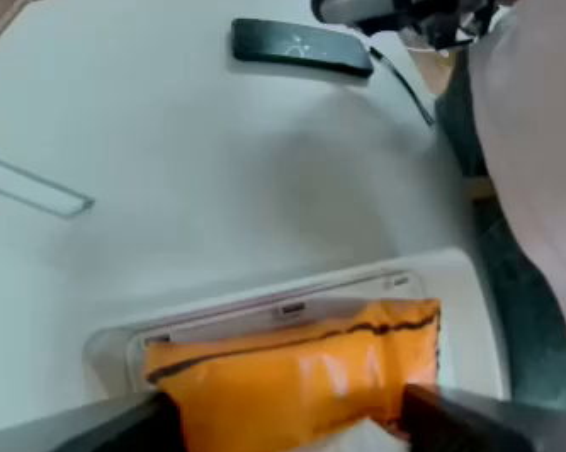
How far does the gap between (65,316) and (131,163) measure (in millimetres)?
123

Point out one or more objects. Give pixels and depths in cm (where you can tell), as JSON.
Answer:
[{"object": "orange tissue pack", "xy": [299, 371]}, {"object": "white container", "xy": [240, 325]}, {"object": "white table", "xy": [153, 126], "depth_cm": 19.6}]

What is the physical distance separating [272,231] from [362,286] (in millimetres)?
74

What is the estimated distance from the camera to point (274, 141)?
0.672 feet

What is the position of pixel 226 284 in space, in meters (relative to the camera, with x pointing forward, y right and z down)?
(0.161, -0.037, 0.038)

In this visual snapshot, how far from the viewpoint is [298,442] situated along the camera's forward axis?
2.31 inches

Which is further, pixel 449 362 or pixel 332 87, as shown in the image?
pixel 332 87

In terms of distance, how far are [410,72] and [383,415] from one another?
348mm

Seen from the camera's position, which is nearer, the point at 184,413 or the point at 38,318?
the point at 184,413

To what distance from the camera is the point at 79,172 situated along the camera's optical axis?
17.4 centimetres

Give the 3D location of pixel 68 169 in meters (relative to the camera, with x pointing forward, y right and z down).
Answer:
(0.174, -0.173, -0.053)

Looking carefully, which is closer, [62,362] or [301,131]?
[62,362]

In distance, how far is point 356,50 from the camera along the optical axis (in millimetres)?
254

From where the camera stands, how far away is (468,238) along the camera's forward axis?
0.21 meters

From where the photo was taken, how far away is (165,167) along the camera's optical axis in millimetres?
185

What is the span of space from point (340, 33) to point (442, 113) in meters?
0.14

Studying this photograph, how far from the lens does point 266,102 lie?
0.22 m

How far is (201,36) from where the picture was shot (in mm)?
243
